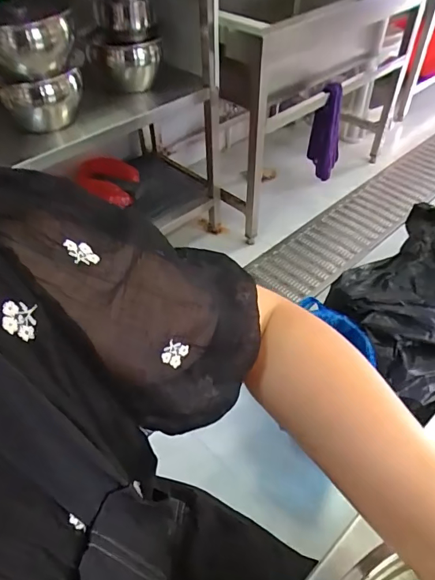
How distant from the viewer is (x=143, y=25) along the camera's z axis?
1.23 m

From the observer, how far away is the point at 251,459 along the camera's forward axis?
1239 mm

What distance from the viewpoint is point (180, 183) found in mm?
1771

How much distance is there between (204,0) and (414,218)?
96.8 cm

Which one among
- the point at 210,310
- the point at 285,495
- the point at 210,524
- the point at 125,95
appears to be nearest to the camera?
the point at 210,310

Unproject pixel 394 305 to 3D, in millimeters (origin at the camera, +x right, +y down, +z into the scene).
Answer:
(485, 44, 1174)

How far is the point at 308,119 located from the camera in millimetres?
2416

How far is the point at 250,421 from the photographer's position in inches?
49.20

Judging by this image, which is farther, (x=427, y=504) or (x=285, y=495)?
(x=285, y=495)

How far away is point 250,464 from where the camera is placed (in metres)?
1.24

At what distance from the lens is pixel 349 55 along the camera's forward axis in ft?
5.89

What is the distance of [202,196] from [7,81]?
2.797 ft

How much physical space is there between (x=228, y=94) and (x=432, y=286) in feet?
3.04

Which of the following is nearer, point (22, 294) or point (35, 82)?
point (22, 294)

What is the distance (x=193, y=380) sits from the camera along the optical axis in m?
0.26

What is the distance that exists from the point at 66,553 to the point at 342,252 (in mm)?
1713

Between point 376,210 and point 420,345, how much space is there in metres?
0.97

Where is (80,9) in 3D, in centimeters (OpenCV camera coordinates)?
(-36.3, -74.1, 114.4)

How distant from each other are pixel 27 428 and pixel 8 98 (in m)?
1.13

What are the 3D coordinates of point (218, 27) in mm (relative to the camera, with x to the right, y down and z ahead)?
(2, -753, 1245)

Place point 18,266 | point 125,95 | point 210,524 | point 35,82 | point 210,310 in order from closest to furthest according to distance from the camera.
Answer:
point 18,266
point 210,310
point 210,524
point 35,82
point 125,95

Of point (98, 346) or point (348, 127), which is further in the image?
point (348, 127)

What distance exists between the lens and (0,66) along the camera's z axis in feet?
3.31
